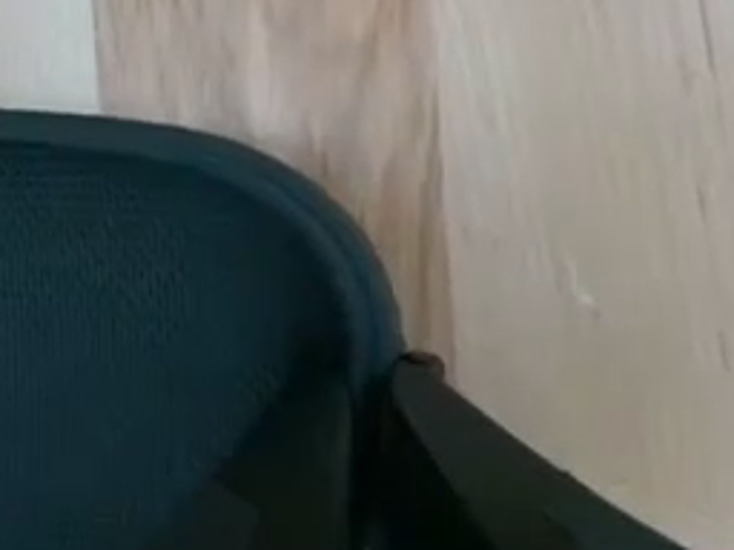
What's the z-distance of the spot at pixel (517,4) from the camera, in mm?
I'd estimate 112 mm.
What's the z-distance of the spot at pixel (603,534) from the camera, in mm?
I'd estimate 68 mm.
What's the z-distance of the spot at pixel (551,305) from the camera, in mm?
I'd estimate 116 mm.
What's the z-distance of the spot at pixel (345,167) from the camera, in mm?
I'd estimate 117 mm.
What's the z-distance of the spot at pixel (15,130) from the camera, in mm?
I'd estimate 117 mm.
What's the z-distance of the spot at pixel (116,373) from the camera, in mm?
I'd estimate 119 mm.
